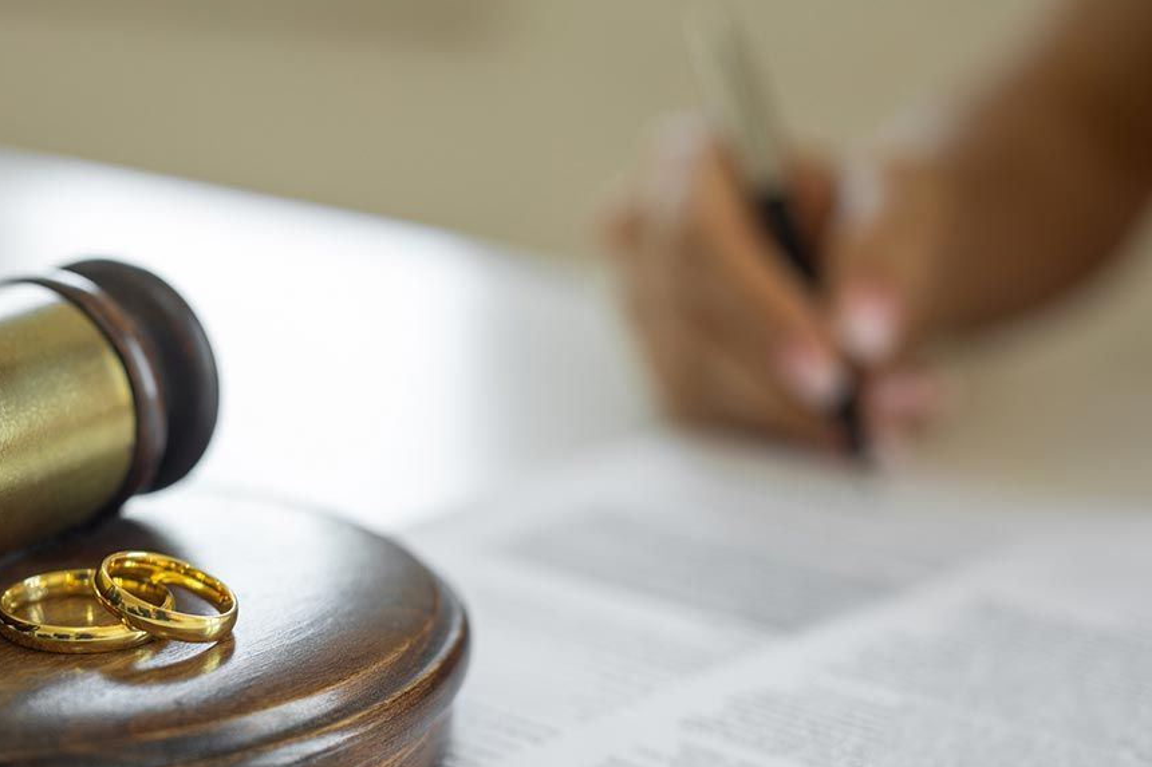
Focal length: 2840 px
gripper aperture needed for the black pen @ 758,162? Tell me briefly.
The black pen @ 758,162 is roughly 12 mm across.
